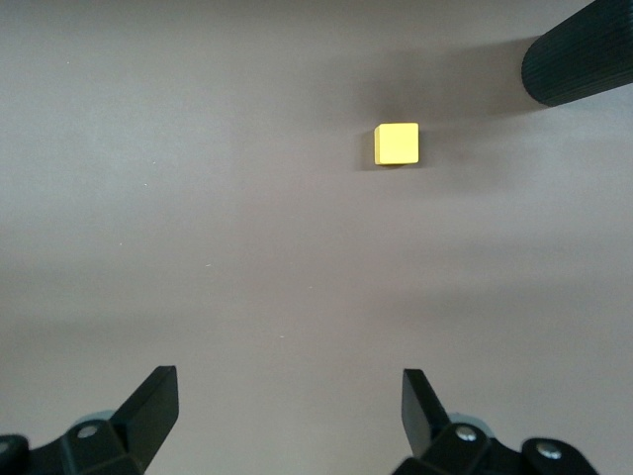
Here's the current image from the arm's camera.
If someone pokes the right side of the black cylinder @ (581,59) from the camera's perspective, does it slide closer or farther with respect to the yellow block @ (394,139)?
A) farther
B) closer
B
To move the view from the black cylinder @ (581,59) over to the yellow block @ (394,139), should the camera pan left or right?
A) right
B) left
B
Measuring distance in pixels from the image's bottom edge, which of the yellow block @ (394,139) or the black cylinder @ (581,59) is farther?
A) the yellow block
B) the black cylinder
B
